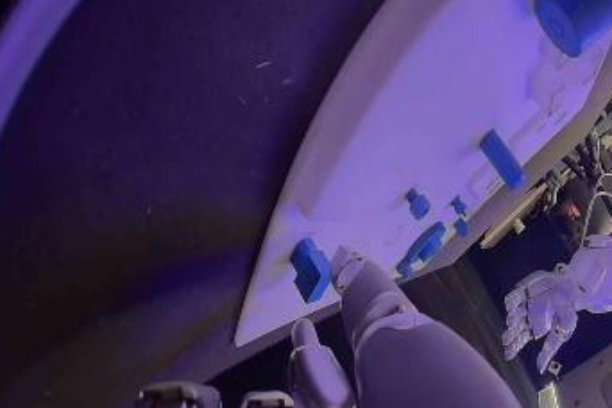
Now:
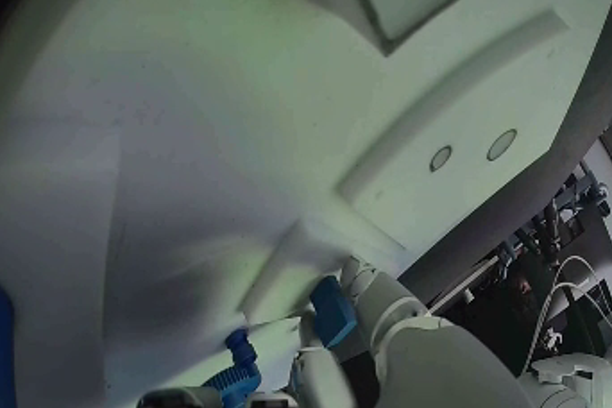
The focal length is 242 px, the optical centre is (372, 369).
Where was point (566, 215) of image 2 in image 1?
[607, 141]
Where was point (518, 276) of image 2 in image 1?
[565, 203]
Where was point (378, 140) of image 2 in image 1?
[524, 128]
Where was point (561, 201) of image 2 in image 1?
[601, 128]
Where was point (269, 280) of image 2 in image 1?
[483, 173]
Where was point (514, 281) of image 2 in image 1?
[562, 208]
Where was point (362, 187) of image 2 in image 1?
[518, 143]
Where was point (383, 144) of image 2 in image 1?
[525, 129]
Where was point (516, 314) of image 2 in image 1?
[566, 240]
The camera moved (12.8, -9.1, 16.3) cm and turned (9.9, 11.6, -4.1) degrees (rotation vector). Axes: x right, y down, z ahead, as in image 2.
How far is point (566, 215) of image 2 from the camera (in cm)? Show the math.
Same point in image 1: (607, 141)
Lens distortion: too large to triangulate
Estimated depth ~ 98.4 cm
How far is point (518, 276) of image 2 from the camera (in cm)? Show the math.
Same point in image 1: (565, 203)
Lens distortion: too large to triangulate
Estimated depth ~ 151.2 cm
